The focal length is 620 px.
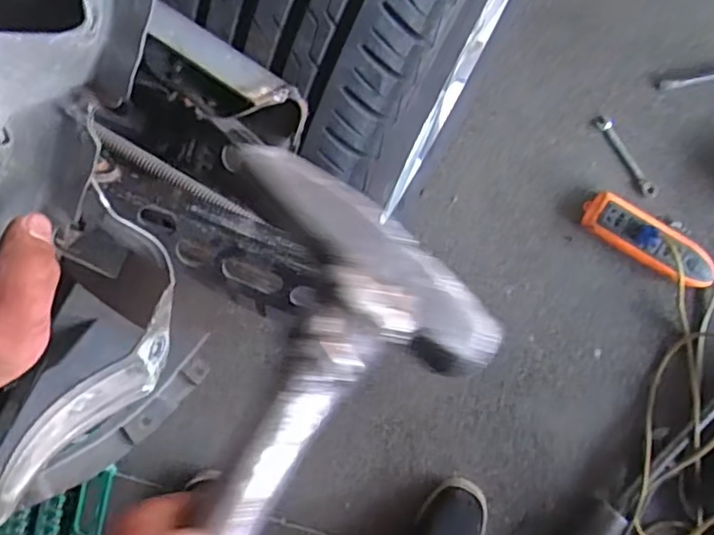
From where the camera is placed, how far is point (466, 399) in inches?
40.32

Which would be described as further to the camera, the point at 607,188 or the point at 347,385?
the point at 607,188

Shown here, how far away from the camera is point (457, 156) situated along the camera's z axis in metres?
1.035

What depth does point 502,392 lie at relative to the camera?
3.362ft

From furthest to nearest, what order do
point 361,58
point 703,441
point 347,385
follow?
point 703,441 > point 361,58 > point 347,385

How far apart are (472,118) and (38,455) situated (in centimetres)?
87.5

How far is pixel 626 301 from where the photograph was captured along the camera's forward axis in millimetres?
1013

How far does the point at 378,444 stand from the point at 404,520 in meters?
0.129

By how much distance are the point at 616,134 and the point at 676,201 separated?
0.500 ft

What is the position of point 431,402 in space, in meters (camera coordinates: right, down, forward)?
(0.125, 0.226, 1.029)

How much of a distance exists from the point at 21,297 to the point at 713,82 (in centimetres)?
111.2

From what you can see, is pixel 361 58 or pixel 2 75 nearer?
pixel 2 75

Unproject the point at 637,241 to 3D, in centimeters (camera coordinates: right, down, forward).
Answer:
(45.9, -4.3, 98.9)

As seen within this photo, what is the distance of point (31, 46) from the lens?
0.222 metres

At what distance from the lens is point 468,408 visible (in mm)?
1023

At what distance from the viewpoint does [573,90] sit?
102.5cm

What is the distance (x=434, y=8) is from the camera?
38.7 cm

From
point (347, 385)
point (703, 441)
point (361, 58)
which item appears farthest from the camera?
point (703, 441)

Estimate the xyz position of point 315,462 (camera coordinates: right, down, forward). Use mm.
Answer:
(-70, 333, 1058)

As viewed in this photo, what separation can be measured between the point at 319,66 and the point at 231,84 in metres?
0.059

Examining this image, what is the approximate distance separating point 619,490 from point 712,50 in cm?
75.9

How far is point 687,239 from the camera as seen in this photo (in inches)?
40.04

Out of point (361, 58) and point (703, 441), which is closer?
point (361, 58)
